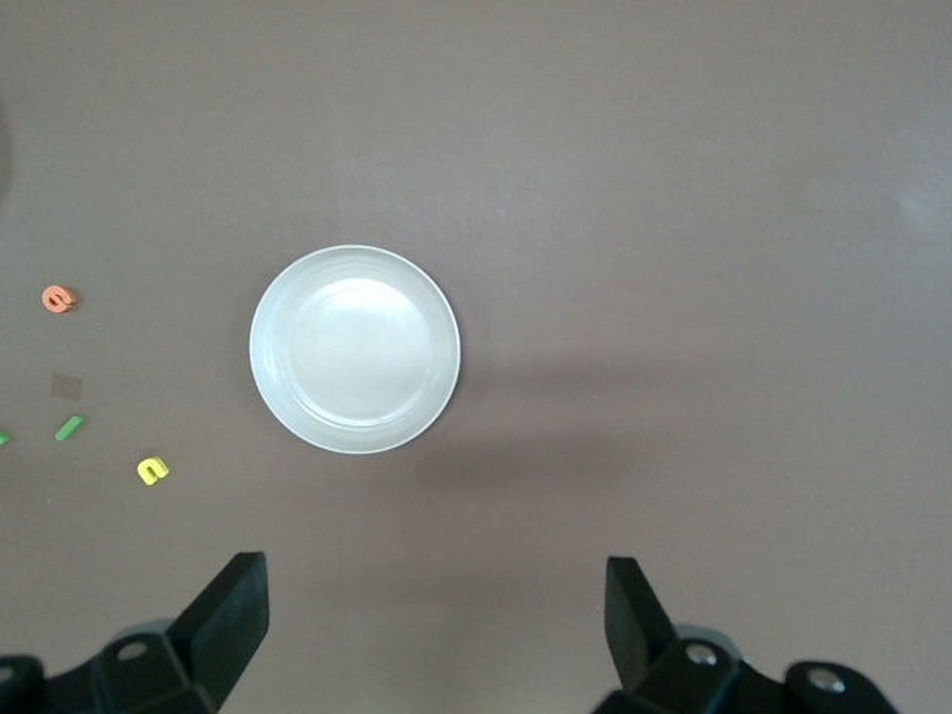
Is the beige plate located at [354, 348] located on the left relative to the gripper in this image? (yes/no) yes
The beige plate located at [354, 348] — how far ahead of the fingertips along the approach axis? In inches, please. 15.9 inches more.
